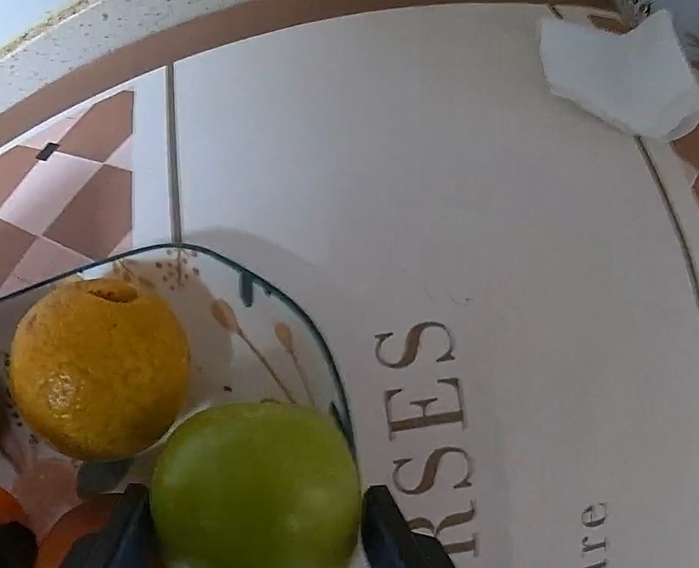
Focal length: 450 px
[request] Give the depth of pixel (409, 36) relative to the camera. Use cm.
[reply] 21.4 cm
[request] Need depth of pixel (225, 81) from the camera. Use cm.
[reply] 21.6 cm
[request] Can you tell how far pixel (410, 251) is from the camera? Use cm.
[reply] 17.7 cm
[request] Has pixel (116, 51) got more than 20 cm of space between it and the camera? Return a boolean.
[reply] True
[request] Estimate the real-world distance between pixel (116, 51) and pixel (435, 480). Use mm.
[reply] 296 mm
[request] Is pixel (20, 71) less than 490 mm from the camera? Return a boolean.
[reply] True
